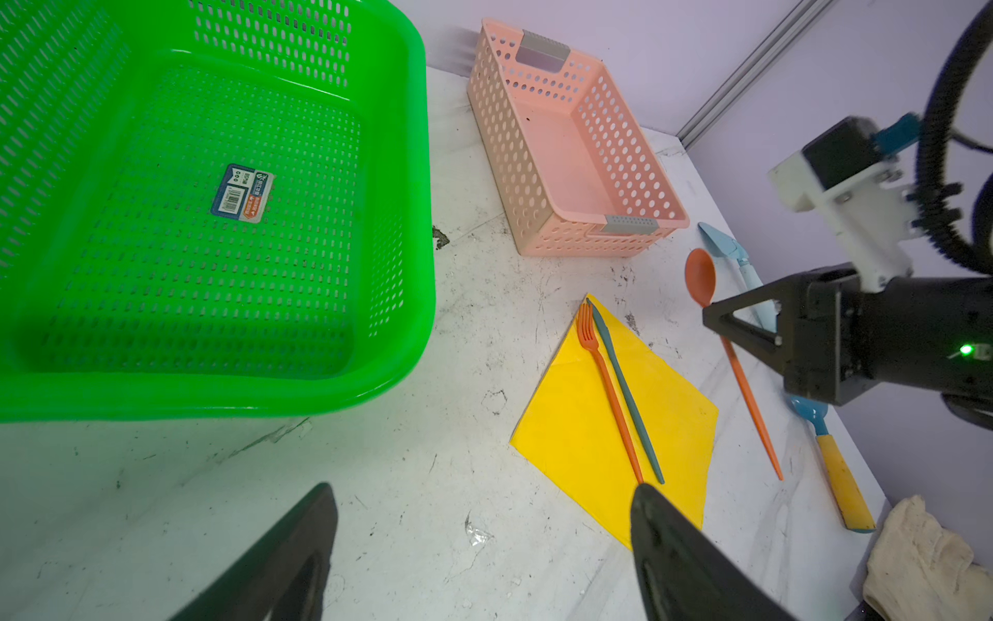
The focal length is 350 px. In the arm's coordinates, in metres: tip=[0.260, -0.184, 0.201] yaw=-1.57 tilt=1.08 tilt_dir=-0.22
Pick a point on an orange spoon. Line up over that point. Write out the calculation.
Orange spoon: pixel (701, 275)
Where the gripper would land: (381, 531)
Gap right in the image: about 0.223 m
Gap up in the image: about 0.171 m
Image right, in the arm's axes = (cos(yaw), sin(yaw)) = (cos(-1.57), sin(-1.57)) = (0.001, -1.000)
Image up, in the arm's axes = (-sin(yaw), cos(yaw)) = (1.000, 0.001)
Move = gap right * image right + gap up * image up = 0.223 * (0.001, -1.000) + 0.171 * (1.000, 0.001) = (0.171, -0.223) m
Goal = tip + move = (0.260, -0.184) + (0.171, -0.223) = (0.431, -0.407) m
Length of the move = sqrt(0.171^2 + (-0.223)^2) = 0.281 m
Lined up before the move (within 0.02 m)? 0.281 >= 0.02, so no
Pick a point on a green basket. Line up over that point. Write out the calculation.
Green basket: pixel (174, 309)
Where the gripper would land: (381, 531)
Gap right in the image: about -0.160 m
Gap up in the image: about 0.122 m
Image right, in the arm's axes = (cos(yaw), sin(yaw)) = (cos(-1.57), sin(-1.57)) = (0.001, -1.000)
Image up, in the arm's axes = (-sin(yaw), cos(yaw)) = (1.000, 0.001)
Move = gap right * image right + gap up * image up = -0.160 * (0.001, -1.000) + 0.122 * (1.000, 0.001) = (0.122, 0.160) m
Goal = tip + move = (0.260, -0.184) + (0.122, 0.160) = (0.382, -0.024) m
Length of the move = sqrt(0.122^2 + 0.160^2) = 0.201 m
Lined up before the move (within 0.02 m)? 0.201 >= 0.02, so no
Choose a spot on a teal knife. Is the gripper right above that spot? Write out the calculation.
Teal knife: pixel (598, 320)
Where the gripper would land: (381, 531)
Gap right in the image: about 0.212 m
Gap up in the image: about 0.193 m
Image right, in the arm's axes = (cos(yaw), sin(yaw)) = (cos(-1.57), sin(-1.57)) = (0.001, -1.000)
Image up, in the arm's axes = (-sin(yaw), cos(yaw)) = (1.000, 0.001)
Move = gap right * image right + gap up * image up = 0.212 * (0.001, -1.000) + 0.193 * (1.000, 0.001) = (0.193, -0.212) m
Goal = tip + move = (0.260, -0.184) + (0.193, -0.212) = (0.453, -0.396) m
Length of the move = sqrt(0.193^2 + (-0.212)^2) = 0.287 m
Lined up (within 0.02 m)? 0.287 >= 0.02, so no
